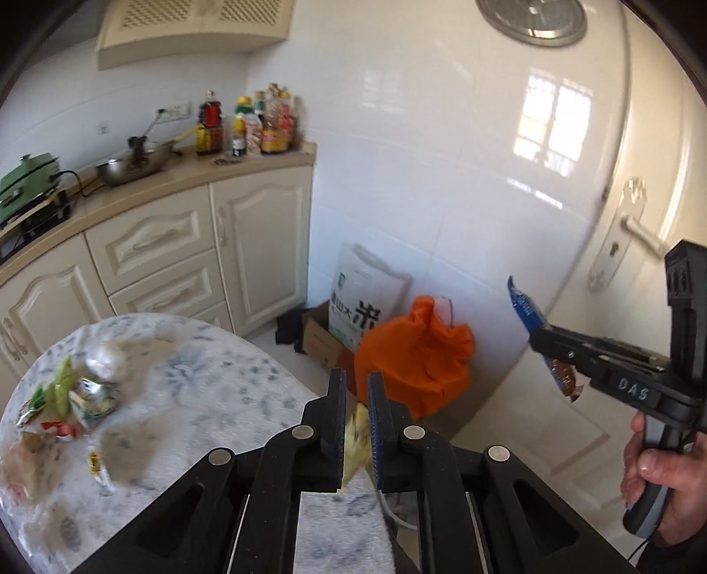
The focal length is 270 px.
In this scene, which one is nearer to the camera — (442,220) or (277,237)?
(442,220)

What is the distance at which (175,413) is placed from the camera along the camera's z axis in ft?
0.771

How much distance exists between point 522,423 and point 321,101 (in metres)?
1.222

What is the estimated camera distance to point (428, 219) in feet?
2.451

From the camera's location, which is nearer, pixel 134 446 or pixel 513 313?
pixel 134 446

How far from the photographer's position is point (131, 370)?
0.259m

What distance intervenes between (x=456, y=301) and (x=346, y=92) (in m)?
0.765

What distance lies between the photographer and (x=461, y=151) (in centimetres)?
58.7

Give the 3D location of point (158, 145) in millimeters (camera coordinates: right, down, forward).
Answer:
(-638, -534, 618)

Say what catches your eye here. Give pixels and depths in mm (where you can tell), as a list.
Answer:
- door (646, 219)
- cardboard box (323, 340): 1081 mm
- round table (212, 398): 260 mm
- orange trash bag (416, 353): 796 mm
- white printed sack (363, 296): 898 mm

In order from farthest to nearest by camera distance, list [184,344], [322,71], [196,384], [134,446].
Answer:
[322,71] → [184,344] → [196,384] → [134,446]

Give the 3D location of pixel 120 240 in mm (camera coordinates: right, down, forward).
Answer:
(-641, -188, 546)

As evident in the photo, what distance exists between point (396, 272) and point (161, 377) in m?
0.774

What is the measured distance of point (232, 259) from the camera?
90.8 centimetres

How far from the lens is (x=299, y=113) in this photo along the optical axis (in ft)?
2.850

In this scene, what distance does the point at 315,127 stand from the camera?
0.854 meters

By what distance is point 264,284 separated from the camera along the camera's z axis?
1.097 metres

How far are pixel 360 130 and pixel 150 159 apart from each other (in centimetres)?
68.3
